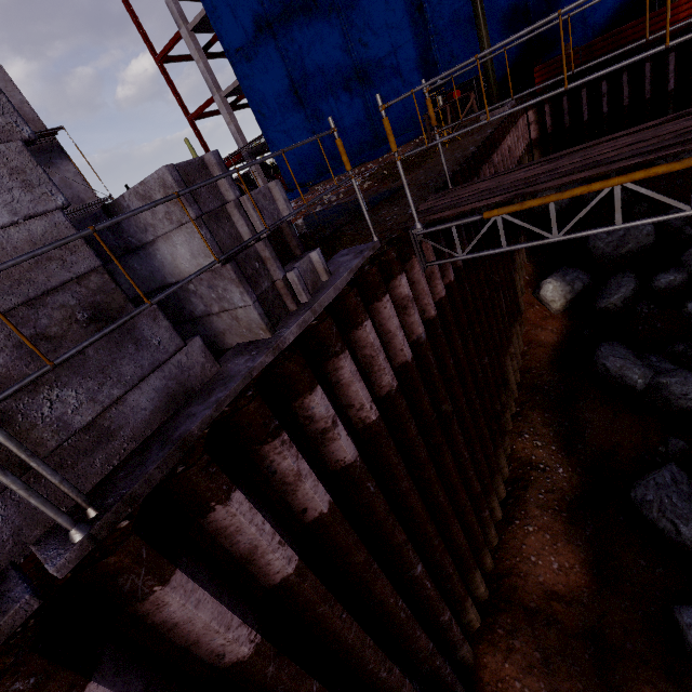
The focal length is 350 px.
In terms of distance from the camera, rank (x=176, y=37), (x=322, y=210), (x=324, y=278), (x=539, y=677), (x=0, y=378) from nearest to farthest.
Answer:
1. (x=0, y=378)
2. (x=324, y=278)
3. (x=539, y=677)
4. (x=322, y=210)
5. (x=176, y=37)

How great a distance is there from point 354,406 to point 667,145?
359 centimetres

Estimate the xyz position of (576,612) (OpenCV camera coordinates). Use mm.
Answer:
(3946, 4556, 5914)

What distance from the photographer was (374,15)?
16797 mm

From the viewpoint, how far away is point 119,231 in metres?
2.95

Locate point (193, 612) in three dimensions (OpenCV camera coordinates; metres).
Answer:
(-0.87, 1.51, 1.96)

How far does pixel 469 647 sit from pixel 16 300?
7097 mm

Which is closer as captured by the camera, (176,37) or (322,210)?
(322,210)

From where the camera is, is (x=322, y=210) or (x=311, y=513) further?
(x=322, y=210)

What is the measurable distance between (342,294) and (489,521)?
5532mm

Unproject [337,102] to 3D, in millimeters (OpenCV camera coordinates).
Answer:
(-468, -14061, 19953)

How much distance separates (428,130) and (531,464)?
1047 cm

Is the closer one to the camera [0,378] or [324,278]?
[0,378]

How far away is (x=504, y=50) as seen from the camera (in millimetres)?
3965

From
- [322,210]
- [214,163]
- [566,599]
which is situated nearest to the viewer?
[214,163]

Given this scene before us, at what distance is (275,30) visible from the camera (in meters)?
19.2

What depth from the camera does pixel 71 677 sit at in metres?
1.52

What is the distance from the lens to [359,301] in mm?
3395

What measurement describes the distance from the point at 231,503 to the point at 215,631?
0.73 m

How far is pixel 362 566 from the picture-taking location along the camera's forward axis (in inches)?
129

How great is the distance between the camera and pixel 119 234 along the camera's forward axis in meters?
2.97

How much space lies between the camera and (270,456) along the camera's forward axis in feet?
8.28

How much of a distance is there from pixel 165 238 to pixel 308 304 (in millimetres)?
1322
